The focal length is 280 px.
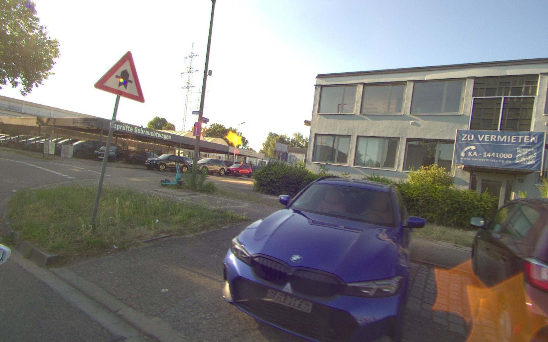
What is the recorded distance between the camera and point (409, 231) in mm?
3616

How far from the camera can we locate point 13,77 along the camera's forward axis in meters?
28.9

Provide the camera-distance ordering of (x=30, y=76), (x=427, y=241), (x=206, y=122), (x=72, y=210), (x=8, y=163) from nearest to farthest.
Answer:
1. (x=72, y=210)
2. (x=427, y=241)
3. (x=206, y=122)
4. (x=8, y=163)
5. (x=30, y=76)

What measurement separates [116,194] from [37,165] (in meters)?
11.7

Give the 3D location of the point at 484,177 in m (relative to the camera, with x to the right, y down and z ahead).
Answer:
(10.45, -0.08, 14.05)

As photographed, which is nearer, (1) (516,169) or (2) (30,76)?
(1) (516,169)

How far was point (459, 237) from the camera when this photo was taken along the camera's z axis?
802 cm

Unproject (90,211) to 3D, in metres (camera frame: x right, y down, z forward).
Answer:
(-3.98, 0.67, 6.05)

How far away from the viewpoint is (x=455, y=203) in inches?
398

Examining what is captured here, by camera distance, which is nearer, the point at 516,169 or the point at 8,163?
the point at 516,169

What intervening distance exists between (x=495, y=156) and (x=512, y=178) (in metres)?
1.24

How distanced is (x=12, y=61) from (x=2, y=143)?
12.8 metres

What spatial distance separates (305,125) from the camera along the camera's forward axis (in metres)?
27.8

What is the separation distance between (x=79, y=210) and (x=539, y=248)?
7.17m

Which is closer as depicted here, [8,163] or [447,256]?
[447,256]

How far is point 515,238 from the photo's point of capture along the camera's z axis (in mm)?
2802

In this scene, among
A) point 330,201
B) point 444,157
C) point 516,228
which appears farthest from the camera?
point 444,157

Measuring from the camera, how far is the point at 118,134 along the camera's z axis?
118 ft

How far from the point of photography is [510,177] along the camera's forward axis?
13.5m

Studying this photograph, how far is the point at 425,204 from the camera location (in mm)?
10476

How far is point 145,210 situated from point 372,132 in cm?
1397

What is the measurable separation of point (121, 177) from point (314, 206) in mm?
15105

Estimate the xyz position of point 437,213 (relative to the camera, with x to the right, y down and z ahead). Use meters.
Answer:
(6.05, 1.25, 10.49)
